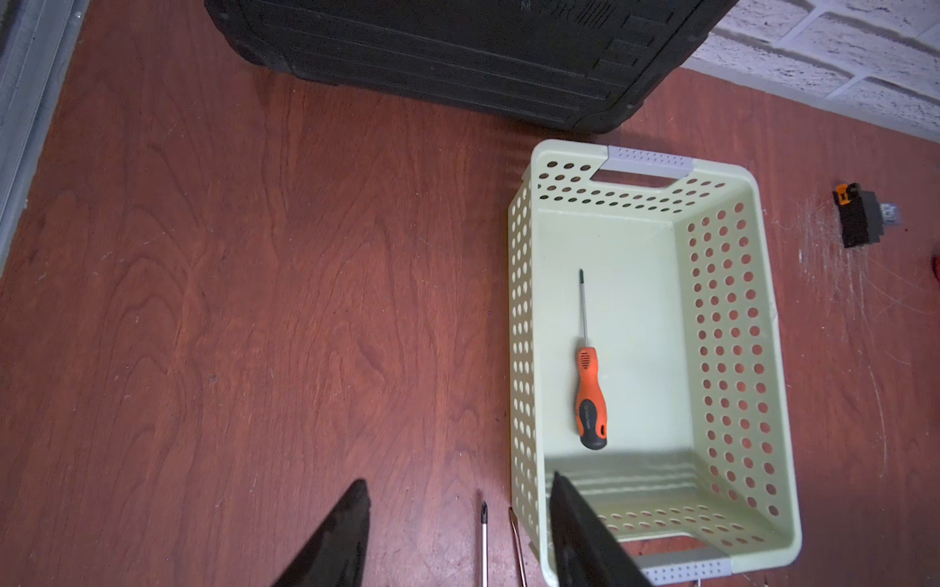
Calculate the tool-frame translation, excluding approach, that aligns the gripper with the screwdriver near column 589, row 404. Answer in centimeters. Right by 11.1 centimetres / down by 12.5 centimetres
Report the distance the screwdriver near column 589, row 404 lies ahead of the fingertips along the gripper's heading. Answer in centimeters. Around 15.9 centimetres
